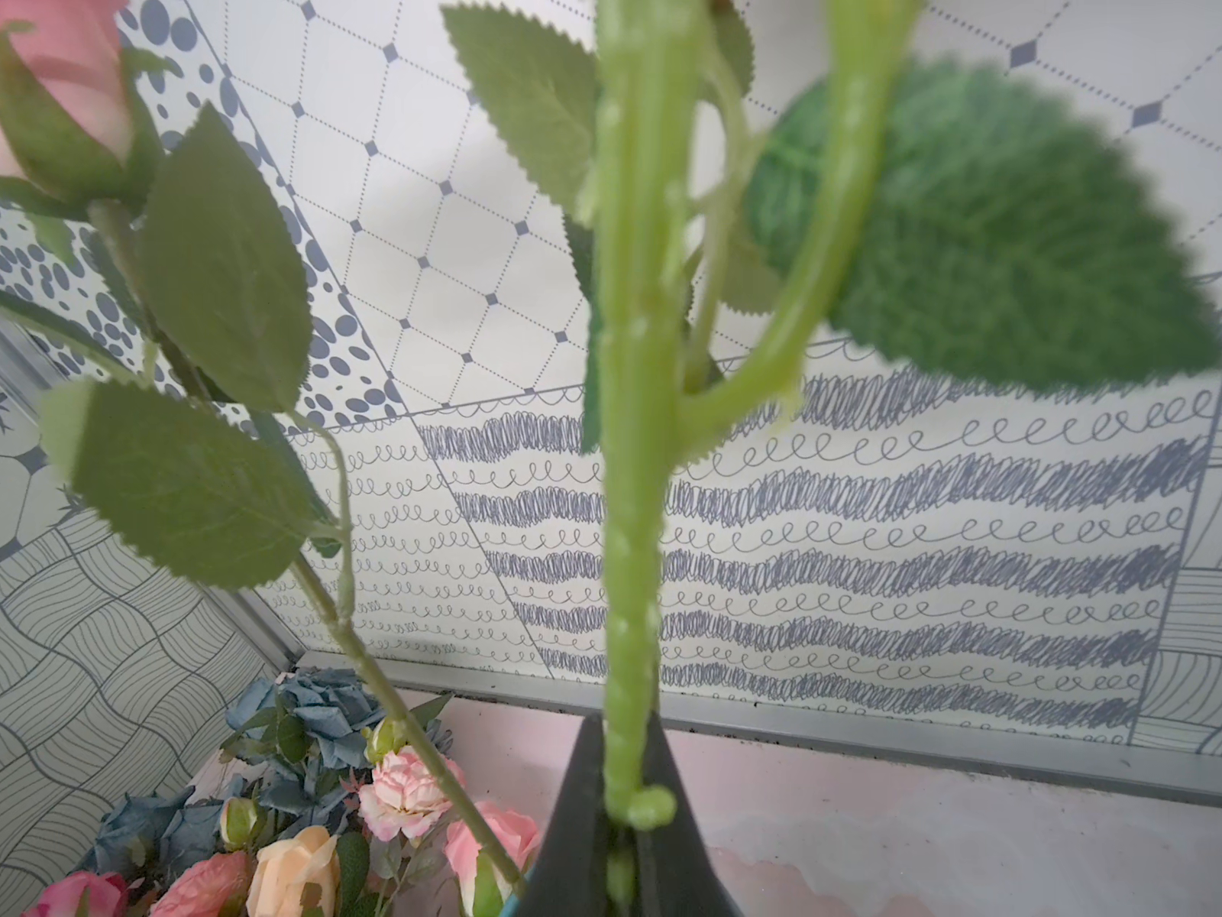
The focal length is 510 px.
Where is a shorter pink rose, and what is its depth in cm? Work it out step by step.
Position in the image: (402, 800)
Edges: (377, 768), (422, 835)
Span in pixels = √((422 - 377)² + (835 - 768)²) = 81 px
Real span ≈ 4.9 cm
Depth = focal length · real span / span in pixels = 510 · 4.9 / 81 = 30.9 cm
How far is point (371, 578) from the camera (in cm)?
50.2
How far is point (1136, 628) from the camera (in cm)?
26.7
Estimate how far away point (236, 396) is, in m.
0.121
